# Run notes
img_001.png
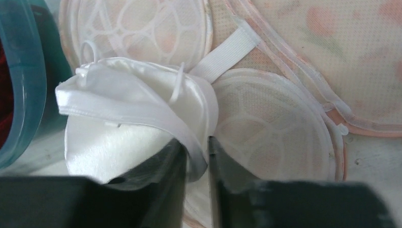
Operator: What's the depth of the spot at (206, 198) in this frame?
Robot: The camera is 233mm from the spot at (206, 198).
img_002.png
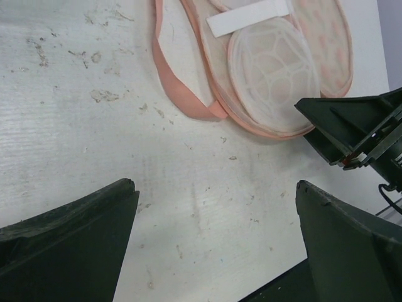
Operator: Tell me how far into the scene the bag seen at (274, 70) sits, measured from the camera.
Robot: The depth is 355mm.
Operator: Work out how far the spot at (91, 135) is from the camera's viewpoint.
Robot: 225mm or so.
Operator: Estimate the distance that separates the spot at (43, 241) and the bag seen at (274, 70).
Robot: It's about 338mm.
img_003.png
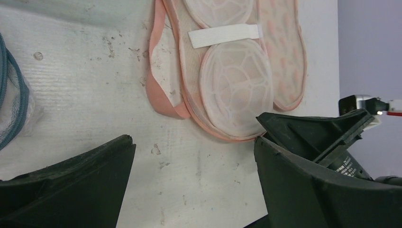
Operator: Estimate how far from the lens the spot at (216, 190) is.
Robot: Looks like 301mm.
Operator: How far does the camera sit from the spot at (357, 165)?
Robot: Depth: 261mm.
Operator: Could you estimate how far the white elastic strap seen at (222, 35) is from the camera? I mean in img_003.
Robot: Maybe 309mm.
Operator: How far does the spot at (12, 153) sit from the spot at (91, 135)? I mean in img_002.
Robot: They're about 53mm apart.
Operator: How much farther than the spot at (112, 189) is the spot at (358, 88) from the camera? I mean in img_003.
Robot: My estimate is 526mm.
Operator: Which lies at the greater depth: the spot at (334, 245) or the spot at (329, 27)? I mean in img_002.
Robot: I'd go with the spot at (329, 27).
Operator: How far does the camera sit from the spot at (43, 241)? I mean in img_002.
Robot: Roughly 78mm from the viewpoint.
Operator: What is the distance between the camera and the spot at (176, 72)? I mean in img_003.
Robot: Roughly 260mm.
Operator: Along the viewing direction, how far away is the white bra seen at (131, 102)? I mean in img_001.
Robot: Looks like 153mm.
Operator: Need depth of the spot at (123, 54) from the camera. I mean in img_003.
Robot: About 218mm from the camera.
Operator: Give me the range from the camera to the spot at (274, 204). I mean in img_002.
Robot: It's roughly 337mm from the lens.
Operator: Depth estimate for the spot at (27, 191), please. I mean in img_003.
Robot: Depth: 59mm.
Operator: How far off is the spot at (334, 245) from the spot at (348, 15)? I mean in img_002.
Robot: roughly 562mm
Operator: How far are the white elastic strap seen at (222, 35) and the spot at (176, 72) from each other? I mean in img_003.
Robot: Looks like 106mm.
